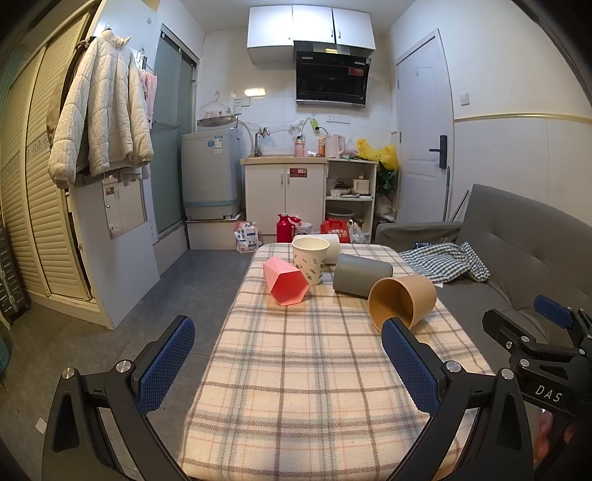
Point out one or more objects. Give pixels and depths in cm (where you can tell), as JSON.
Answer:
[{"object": "floral paper cup", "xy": [309, 259], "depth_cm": 41.7}, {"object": "grey cup", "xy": [361, 275], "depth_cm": 37.9}, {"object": "white cup", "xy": [334, 247]}, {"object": "pink hexagonal cup", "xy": [285, 281], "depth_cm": 36.8}, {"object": "tan paper cup", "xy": [403, 302], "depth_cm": 35.0}]

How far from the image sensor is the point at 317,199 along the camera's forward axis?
76.88 inches

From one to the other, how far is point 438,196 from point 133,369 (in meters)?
1.827

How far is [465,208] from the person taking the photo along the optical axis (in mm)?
1083

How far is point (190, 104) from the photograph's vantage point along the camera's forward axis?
182.5 centimetres

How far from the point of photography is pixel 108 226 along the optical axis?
0.918 meters

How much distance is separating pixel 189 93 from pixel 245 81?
0.597 m

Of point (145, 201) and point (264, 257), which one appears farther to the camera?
point (145, 201)

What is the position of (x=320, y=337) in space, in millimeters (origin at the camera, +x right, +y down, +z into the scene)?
(47, 120, 309)

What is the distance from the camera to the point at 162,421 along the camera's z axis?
1.729ft

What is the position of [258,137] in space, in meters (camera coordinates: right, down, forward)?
(-0.291, -1.176, 2.090)

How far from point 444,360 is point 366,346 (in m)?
0.121

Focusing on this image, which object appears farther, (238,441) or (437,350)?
(437,350)

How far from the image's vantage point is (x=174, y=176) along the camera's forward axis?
1733mm

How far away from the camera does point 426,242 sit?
3.579ft

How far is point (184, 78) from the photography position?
5.124 feet

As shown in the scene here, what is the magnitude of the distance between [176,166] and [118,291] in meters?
1.232

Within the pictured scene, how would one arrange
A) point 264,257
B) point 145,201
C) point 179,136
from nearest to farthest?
1. point 264,257
2. point 145,201
3. point 179,136
